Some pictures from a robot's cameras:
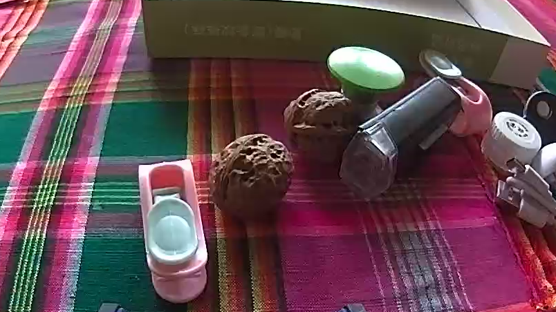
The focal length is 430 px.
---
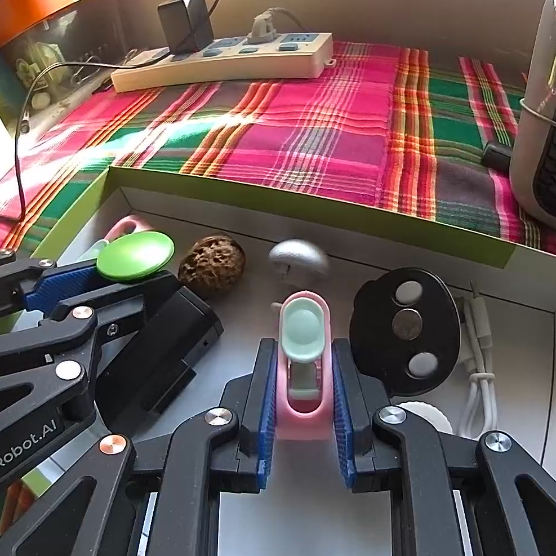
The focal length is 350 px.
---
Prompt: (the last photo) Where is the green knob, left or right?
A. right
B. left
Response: B

